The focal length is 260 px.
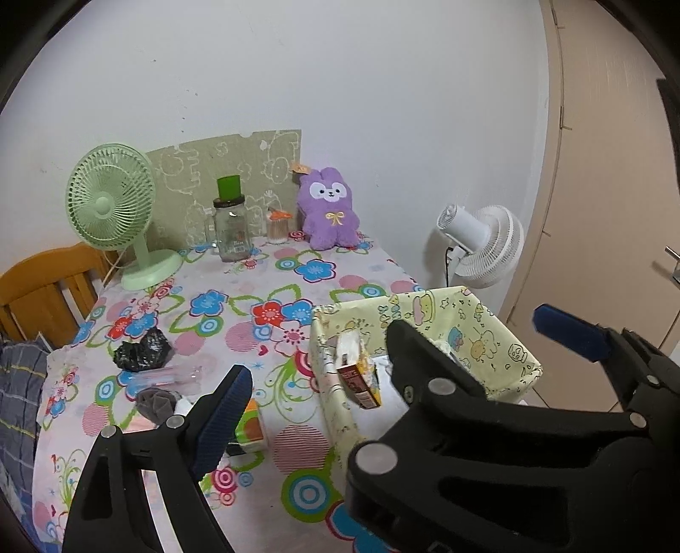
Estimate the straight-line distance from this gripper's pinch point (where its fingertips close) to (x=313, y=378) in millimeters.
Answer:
192

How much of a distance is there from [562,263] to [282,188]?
114.6cm

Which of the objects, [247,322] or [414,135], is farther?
[414,135]

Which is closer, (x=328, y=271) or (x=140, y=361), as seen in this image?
(x=140, y=361)

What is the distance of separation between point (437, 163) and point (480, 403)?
2.844 ft

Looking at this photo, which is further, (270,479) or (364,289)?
(364,289)

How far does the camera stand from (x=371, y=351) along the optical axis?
0.31 m

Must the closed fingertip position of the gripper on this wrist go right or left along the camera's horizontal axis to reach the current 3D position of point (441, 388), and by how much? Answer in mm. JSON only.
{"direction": "right", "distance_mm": 25}

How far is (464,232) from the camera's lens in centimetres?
69.6

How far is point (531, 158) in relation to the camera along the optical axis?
0.82 meters

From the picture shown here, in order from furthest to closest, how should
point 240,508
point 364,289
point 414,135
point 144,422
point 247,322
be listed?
1. point 414,135
2. point 364,289
3. point 247,322
4. point 144,422
5. point 240,508

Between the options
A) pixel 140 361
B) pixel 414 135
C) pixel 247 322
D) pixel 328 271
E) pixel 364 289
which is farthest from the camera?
pixel 414 135

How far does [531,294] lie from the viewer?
1038 mm

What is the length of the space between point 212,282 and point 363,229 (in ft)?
1.57

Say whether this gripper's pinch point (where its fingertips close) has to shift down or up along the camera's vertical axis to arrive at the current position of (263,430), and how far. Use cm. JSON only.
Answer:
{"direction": "down", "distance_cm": 9.6}

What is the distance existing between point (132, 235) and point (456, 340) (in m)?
0.59

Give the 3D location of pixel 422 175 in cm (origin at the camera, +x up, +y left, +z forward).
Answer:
(38.7, -25.2, 74.4)

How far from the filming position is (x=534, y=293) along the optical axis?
40.10 inches

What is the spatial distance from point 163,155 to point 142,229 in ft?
0.78

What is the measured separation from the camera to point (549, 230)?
87.6 cm

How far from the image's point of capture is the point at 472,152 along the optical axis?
741 mm

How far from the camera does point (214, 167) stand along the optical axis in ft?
1.78

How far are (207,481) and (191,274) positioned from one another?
44.2 cm

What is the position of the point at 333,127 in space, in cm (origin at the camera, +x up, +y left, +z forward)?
(44.6, 2.5, 58.4)

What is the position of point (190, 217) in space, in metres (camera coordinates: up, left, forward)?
(0.212, 0.403, 0.584)

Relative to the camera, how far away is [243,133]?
51.9 cm

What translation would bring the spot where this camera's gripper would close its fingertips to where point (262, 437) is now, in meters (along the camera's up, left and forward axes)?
(-0.099, 0.077, 0.087)
